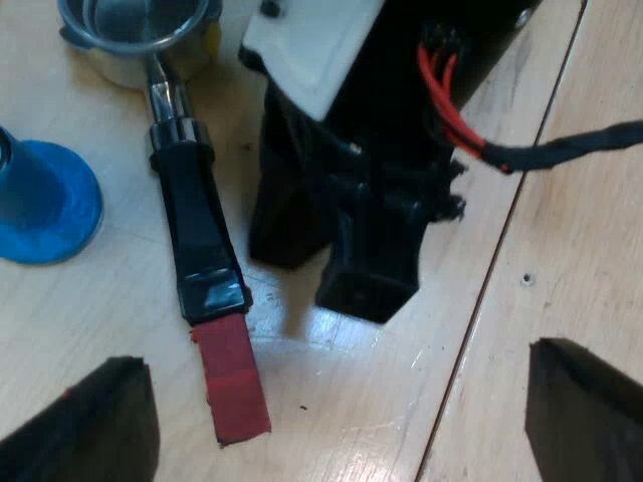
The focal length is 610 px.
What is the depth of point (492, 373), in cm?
27.0
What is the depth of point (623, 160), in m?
0.295
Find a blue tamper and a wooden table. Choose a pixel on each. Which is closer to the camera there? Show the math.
Blue tamper: pixel (39, 200), depth ≈ 22.0 cm
Wooden table: pixel (573, 260), depth ≈ 28.3 cm
Compare the depths: 22.0 < 28.3
Closer: blue tamper
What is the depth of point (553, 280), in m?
0.280
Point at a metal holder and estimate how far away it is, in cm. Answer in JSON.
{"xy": [141, 30], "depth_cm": 24.6}
